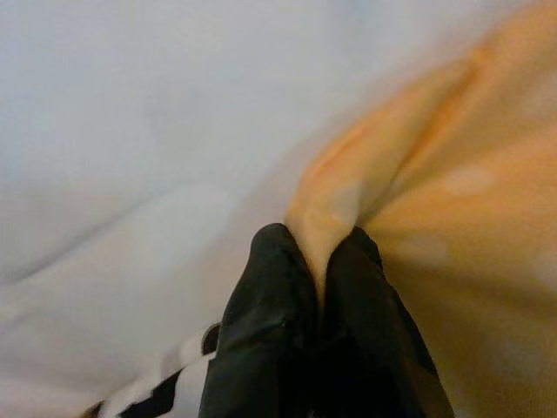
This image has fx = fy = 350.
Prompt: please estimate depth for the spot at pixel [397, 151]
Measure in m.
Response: 0.080 m

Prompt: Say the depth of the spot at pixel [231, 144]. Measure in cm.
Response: 10.0 cm

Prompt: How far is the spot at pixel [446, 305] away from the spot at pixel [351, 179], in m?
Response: 0.037 m

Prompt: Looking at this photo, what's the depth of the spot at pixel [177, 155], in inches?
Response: 4.0 in

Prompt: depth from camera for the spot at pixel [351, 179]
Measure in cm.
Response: 7.8 cm

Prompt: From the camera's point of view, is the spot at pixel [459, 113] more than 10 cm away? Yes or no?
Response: no

